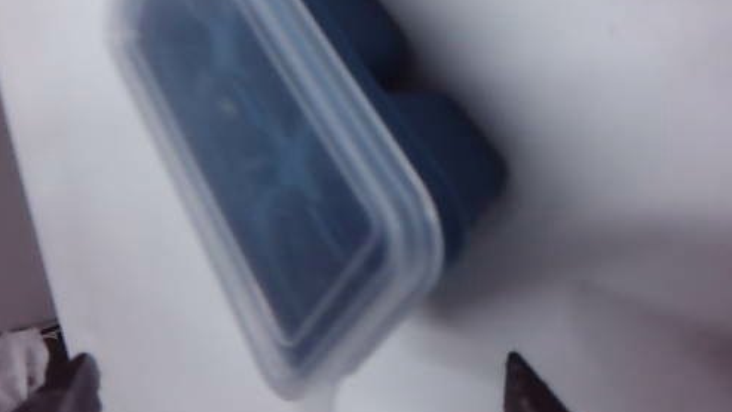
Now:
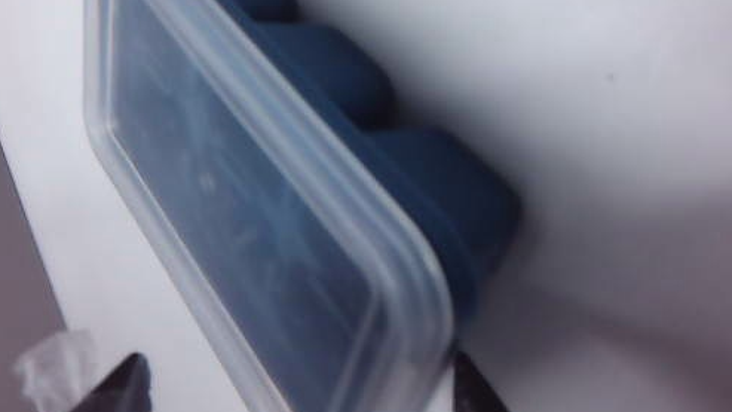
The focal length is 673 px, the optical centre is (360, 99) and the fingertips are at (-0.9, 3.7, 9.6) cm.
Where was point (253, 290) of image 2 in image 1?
[254, 209]
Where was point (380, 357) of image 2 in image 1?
[370, 286]
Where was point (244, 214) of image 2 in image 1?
[258, 142]
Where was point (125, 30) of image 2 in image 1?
out of view
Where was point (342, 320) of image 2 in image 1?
[333, 247]
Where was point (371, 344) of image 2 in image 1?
[363, 273]
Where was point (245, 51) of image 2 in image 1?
out of view
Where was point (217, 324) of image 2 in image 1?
[214, 234]
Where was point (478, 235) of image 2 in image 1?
[472, 196]
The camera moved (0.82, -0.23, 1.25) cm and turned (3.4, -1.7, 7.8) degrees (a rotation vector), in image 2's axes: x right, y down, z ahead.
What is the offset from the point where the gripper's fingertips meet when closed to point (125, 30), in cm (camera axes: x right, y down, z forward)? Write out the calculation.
Match in image 1: out of view, so can't triangulate
Estimated depth ≈ 15.1 cm
Right of the camera = (x − centre x) × depth ÷ focal length = (125 − 360) × 15.1 ÷ 673 = -5.3 cm
Down from the camera = (y − centre y) × depth ÷ focal length = (30 − 99) × 15.1 ÷ 673 = -1.5 cm
Offset = (right, down, depth) − fingertips = (-5.3, -1.5, 15.1) − (-0.9, 3.7, 9.6) = (-4.4, -5.2, 5.5) cm
Between the fingers? no
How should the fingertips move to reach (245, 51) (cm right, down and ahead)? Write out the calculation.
Match in image 1: out of view, so can't triangulate
Estimated depth ≈ 12.3 cm
Right of the camera = (x − centre x) × depth ÷ focal length = (245 − 360) × 12.3 ÷ 673 = -2.1 cm
Down from the camera = (y − centre y) × depth ÷ focal length = (51 − 99) × 12.3 ÷ 673 = -0.9 cm
Offset = (right, down, depth) − fingertips = (-2.1, -0.9, 12.3) − (-0.9, 3.7, 9.6) = (-1.2, -4.6, 2.7) cm
Between the fingers? no
